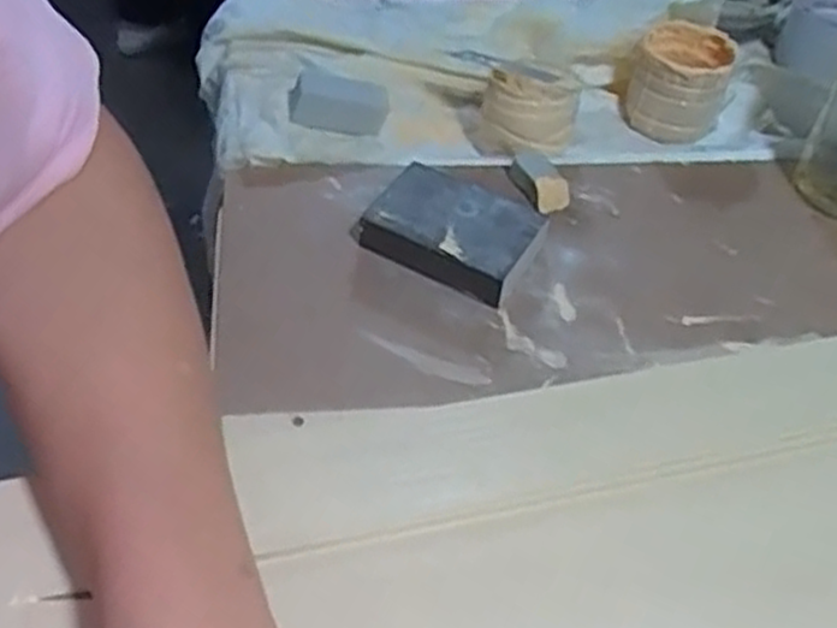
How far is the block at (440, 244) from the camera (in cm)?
56.1
